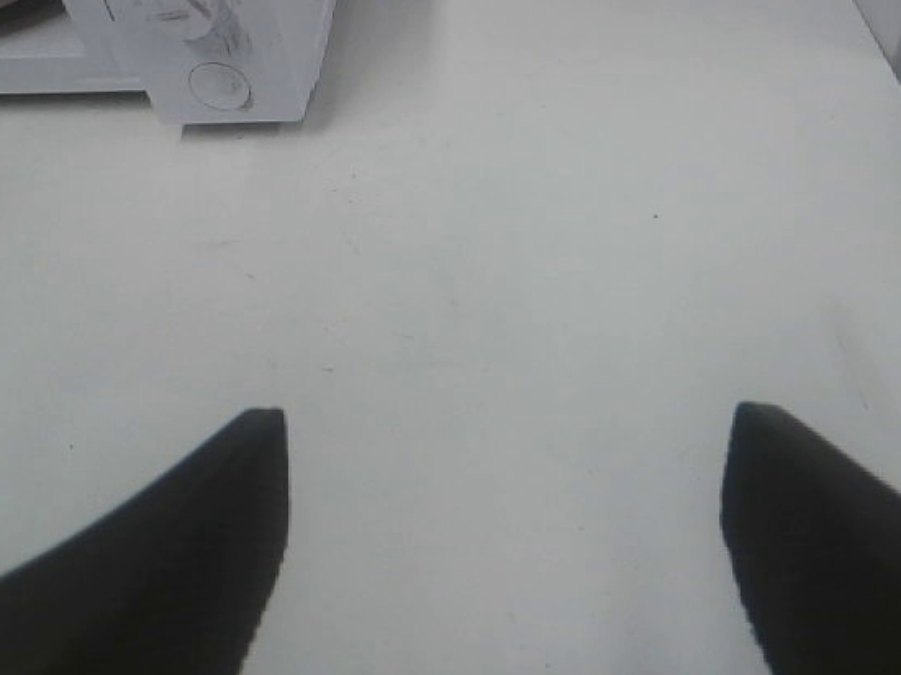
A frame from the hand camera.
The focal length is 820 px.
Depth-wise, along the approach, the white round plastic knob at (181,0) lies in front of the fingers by 36 cm.
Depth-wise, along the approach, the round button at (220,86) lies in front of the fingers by 41 cm.
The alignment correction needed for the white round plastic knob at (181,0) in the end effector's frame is 17 cm to the left and 4 cm up.
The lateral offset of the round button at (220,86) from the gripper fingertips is 17 cm to the left.
